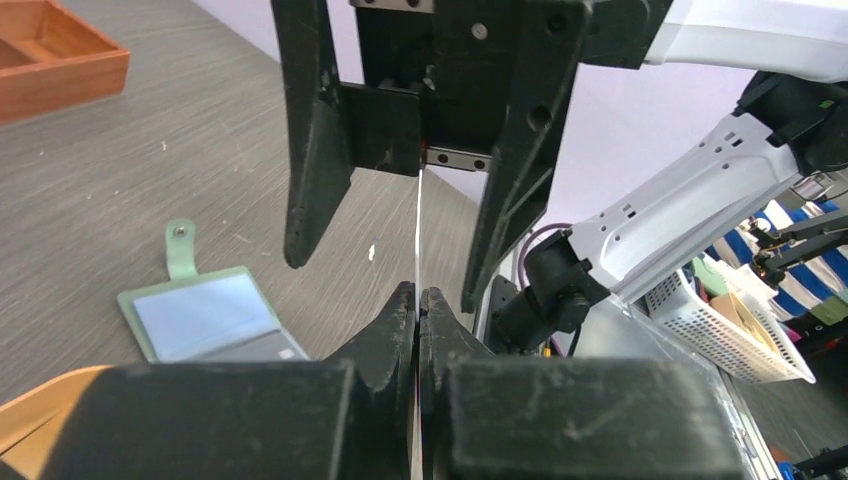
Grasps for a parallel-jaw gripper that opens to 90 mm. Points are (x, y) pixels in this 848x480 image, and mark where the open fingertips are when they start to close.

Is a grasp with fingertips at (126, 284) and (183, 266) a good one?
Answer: No

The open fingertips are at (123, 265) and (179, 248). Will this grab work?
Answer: No

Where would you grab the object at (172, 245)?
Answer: [[150, 245], [200, 251]]

